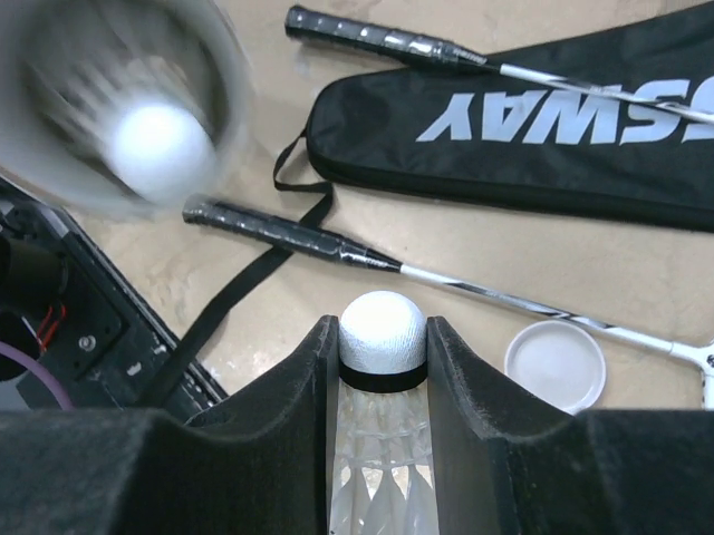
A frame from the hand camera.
Input: Say the depth of point <148, 155>.
1. 13.1 cm 2. 28.2 cm
Output: 1. 13.1 cm
Input: Say the depth of point <414, 350>.
1. 8.4 cm 2. 3.4 cm 3. 13.1 cm 4. 5.4 cm
Output: 3. 13.1 cm
Input: Say the depth of point <470, 358>.
1. 21.3 cm 2. 10.4 cm
Output: 2. 10.4 cm
